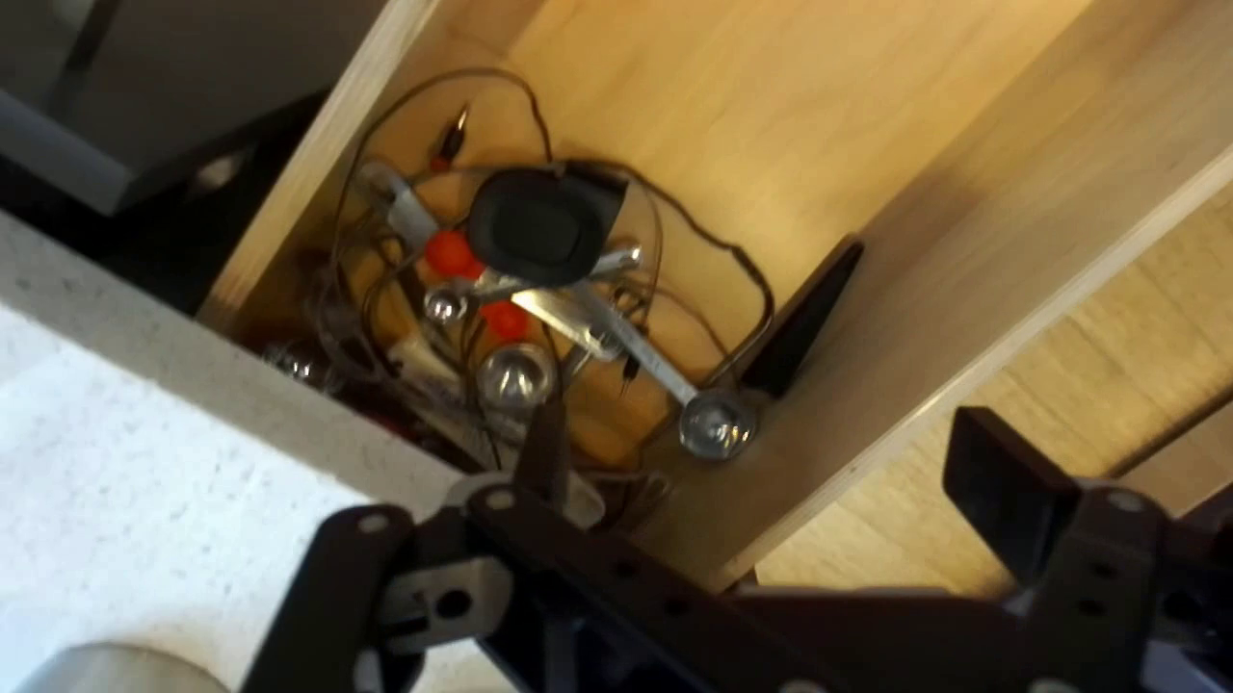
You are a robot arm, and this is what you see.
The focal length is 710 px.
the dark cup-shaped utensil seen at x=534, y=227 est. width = 6.0 cm
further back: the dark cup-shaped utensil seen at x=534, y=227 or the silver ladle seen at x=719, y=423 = the silver ladle
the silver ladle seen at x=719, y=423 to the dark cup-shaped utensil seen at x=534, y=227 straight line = 14.4 cm
